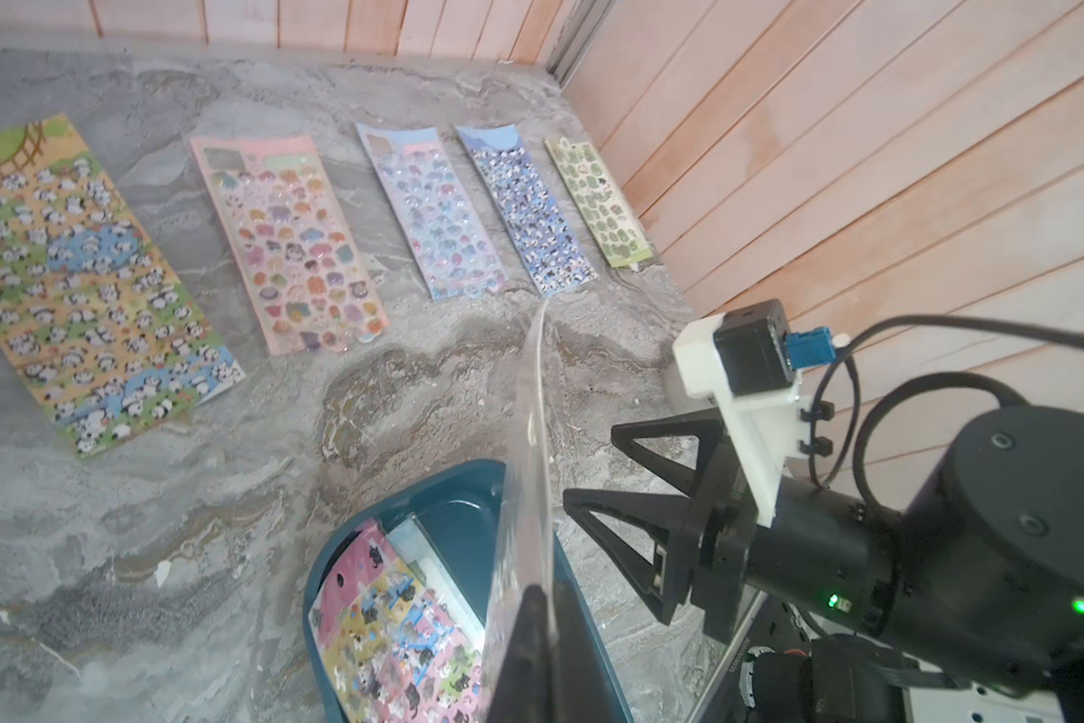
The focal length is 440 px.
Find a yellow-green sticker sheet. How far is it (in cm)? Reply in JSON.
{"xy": [610, 219], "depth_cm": 60.7}
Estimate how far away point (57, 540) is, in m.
0.244
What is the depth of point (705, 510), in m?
0.212
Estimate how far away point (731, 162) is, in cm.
60.2
